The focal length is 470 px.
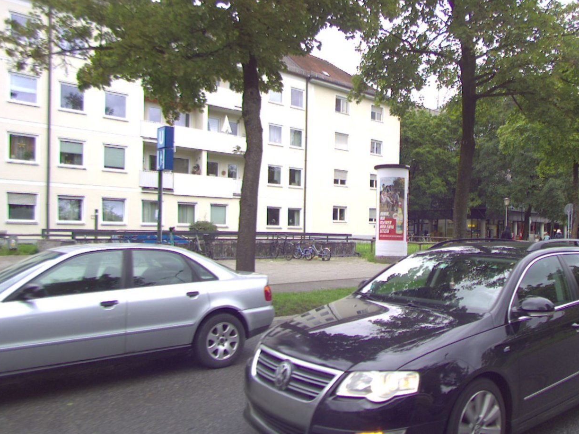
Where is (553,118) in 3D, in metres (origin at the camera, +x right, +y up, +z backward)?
(7.58, 2.74, -12.87)

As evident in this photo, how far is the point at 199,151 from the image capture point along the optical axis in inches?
1250

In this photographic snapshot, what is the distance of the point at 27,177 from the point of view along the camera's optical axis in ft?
84.3

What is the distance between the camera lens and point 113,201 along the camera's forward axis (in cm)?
2860

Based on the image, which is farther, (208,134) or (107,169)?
(208,134)

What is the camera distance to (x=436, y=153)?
44.4m

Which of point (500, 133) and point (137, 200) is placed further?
point (137, 200)

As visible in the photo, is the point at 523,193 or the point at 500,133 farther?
the point at 523,193

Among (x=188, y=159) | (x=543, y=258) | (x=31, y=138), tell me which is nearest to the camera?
(x=543, y=258)

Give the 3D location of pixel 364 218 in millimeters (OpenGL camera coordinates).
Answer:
(6522, -129, -39912)

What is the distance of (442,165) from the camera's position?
4541 centimetres

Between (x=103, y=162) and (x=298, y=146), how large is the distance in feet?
45.5

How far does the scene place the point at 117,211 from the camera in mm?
28722

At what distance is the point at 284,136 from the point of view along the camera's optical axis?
3509cm

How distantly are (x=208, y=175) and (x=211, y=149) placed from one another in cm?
167

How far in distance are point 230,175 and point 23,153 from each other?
13.9 m

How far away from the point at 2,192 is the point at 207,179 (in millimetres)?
11073

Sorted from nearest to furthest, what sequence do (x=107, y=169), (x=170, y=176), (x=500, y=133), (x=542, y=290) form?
(x=542, y=290)
(x=500, y=133)
(x=107, y=169)
(x=170, y=176)

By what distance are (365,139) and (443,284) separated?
3612 centimetres

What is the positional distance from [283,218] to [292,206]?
3.87 ft

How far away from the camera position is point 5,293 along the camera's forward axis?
440 cm

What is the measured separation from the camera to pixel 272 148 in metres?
34.5

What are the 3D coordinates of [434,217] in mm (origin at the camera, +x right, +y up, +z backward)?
(15972, 8, -49984)
